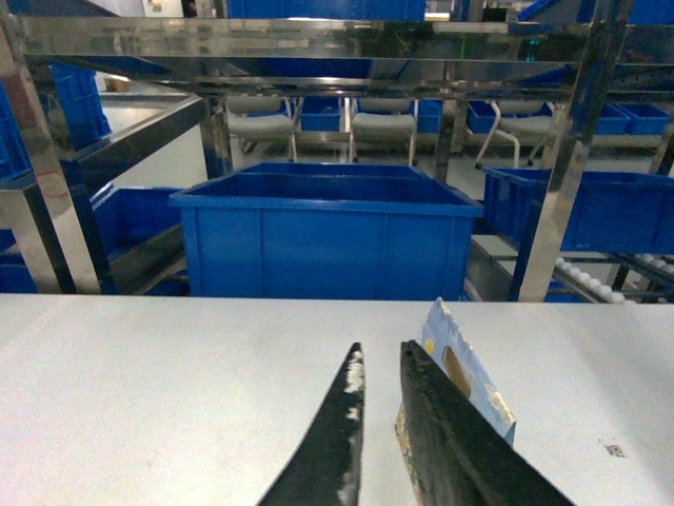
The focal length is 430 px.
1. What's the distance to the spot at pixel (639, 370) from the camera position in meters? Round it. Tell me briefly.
It's about 0.49 m away.
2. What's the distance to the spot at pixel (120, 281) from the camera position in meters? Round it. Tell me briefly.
It's about 0.72 m away.
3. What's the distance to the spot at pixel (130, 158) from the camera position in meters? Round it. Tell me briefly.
It's about 0.82 m away.
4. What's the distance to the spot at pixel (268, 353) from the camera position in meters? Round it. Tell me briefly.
It's about 0.51 m away.
